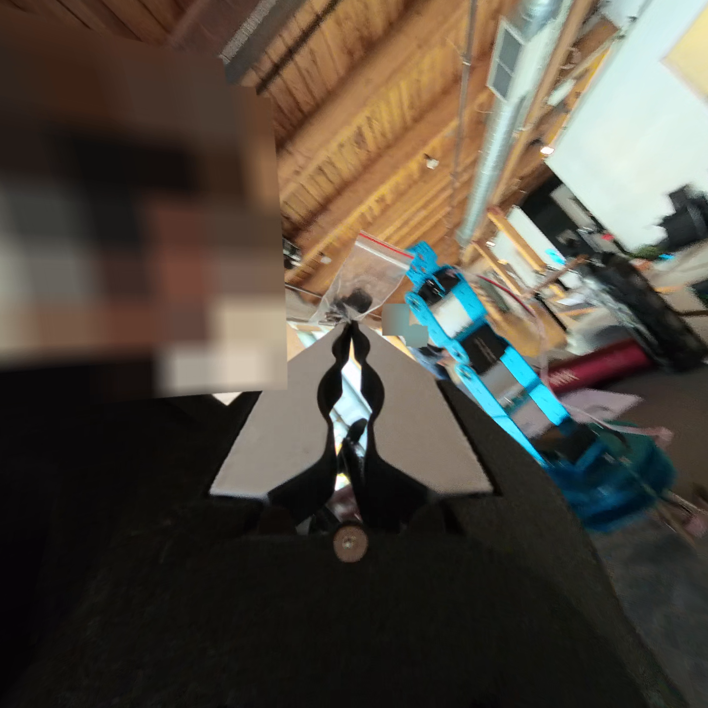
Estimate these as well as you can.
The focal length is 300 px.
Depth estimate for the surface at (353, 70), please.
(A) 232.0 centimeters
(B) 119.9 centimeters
A
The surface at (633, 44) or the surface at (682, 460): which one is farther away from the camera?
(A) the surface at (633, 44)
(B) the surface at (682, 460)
A
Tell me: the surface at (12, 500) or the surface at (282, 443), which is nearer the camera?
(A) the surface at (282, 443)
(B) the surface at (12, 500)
A
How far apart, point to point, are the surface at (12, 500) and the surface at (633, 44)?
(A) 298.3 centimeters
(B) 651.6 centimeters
B
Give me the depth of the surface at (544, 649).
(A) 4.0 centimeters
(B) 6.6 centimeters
A
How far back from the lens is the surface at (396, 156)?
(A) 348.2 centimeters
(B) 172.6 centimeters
A
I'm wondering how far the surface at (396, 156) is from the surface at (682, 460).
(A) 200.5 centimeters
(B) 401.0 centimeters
B
